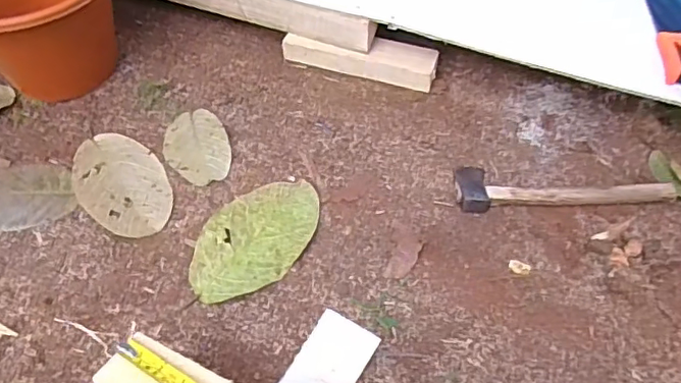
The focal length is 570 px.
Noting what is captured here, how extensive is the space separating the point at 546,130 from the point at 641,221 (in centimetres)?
17.3

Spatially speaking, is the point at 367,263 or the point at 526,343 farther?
the point at 367,263

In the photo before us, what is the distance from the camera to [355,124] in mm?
802

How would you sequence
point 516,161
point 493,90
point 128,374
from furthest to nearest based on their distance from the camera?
point 493,90 > point 516,161 > point 128,374

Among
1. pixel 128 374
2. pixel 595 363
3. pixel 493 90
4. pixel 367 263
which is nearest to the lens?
pixel 128 374

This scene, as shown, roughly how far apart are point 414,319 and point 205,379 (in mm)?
239

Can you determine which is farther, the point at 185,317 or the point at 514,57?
the point at 514,57

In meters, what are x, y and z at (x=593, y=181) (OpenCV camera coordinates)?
(0.325, -0.012, 0.730)

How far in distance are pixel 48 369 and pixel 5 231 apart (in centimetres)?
19.9

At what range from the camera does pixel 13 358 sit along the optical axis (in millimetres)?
588

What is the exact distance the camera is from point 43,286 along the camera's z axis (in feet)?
2.10

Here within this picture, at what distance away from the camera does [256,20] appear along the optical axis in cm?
87.8

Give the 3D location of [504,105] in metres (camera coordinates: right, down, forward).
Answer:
(0.237, -0.125, 0.824)

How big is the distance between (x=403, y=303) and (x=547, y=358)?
0.517 feet

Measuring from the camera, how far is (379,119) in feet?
2.65

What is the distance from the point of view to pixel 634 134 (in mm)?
787

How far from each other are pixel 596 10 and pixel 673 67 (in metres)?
0.18

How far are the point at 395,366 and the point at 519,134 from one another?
38.3 cm

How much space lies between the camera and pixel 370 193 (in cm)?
72.3

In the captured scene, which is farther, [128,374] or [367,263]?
[367,263]

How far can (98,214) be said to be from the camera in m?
0.69

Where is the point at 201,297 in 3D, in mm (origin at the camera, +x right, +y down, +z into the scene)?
(-153, 117, 627)

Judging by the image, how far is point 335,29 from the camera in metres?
0.83
